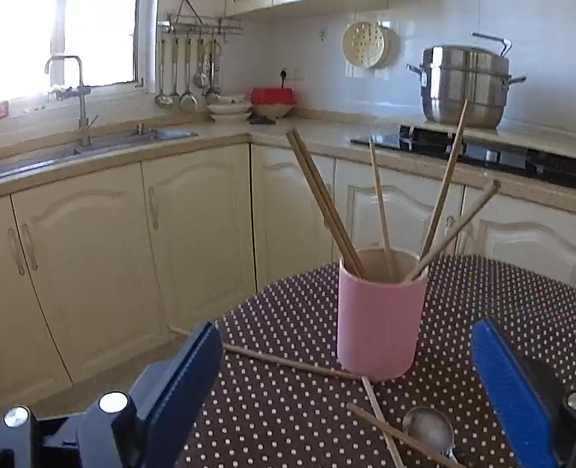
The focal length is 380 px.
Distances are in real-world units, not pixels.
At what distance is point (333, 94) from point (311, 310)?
1523mm

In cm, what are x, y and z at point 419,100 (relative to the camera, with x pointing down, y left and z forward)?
(-56.3, -53.7, 143.8)

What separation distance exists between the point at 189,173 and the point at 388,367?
3.446 feet

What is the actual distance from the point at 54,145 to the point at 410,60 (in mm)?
1523

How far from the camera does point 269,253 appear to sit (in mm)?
1494

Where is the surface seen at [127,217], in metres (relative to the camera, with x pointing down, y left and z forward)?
(-0.048, 0.508, 1.117)

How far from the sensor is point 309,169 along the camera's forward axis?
0.358 m

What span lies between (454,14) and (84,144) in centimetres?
155.1

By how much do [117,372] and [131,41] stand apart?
144.9 cm

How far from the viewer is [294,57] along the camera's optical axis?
1.868 m

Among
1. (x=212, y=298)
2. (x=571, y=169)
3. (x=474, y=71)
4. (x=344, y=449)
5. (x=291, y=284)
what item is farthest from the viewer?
(x=212, y=298)

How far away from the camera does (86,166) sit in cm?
97.8

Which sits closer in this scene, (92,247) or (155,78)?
(92,247)

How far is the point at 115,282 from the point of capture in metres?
1.138

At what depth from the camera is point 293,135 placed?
359mm

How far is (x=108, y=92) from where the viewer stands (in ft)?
4.901

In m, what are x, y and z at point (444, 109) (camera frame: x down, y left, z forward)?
(-0.375, -0.459, 1.013)

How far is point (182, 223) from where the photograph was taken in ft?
4.185

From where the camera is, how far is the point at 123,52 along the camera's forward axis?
1.534 m

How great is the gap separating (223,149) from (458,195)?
81.6 centimetres

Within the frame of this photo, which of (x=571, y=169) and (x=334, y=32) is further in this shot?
(x=334, y=32)

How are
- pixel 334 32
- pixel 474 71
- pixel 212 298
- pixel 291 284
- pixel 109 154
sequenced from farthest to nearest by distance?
pixel 334 32, pixel 212 298, pixel 109 154, pixel 474 71, pixel 291 284

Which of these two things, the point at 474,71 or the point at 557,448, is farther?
the point at 474,71
